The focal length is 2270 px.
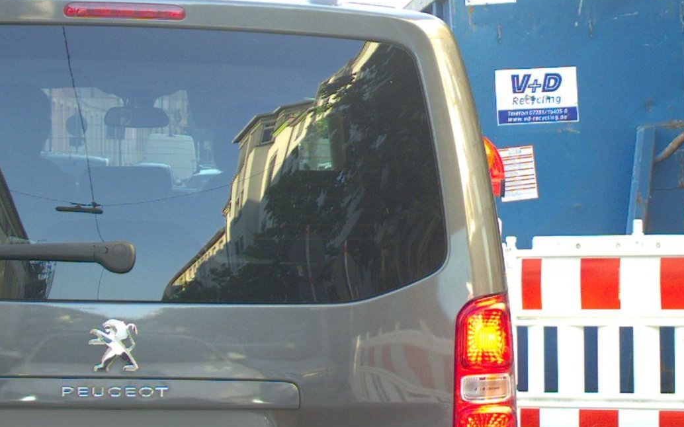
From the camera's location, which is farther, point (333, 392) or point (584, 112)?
point (584, 112)

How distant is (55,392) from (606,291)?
6451mm

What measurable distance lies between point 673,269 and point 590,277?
412mm

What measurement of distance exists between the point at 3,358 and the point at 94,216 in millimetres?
362

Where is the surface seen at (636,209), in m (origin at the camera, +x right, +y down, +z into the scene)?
(1.58, -0.02, 12.17)

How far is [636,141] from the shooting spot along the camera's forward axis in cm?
1230

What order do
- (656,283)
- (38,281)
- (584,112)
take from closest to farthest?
1. (38,281)
2. (656,283)
3. (584,112)

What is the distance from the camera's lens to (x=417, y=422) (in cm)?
488

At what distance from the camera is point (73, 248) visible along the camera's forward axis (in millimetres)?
4787

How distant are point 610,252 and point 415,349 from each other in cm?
618

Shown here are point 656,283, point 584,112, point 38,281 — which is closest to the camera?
point 38,281

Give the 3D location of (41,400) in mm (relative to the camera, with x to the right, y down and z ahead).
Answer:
(-634, 393, 4814)

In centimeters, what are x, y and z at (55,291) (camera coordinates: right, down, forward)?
(-60, 16, 478)

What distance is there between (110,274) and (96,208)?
6.3 inches

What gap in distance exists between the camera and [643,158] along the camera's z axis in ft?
40.4

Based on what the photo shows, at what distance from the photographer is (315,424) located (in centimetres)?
482

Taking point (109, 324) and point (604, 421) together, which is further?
point (604, 421)

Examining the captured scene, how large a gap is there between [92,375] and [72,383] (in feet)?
0.16

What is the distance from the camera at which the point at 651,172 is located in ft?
40.3

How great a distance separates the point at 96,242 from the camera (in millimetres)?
4859

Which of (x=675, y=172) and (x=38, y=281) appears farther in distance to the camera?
(x=675, y=172)

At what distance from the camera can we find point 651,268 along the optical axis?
1088cm

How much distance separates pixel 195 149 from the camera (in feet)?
15.9
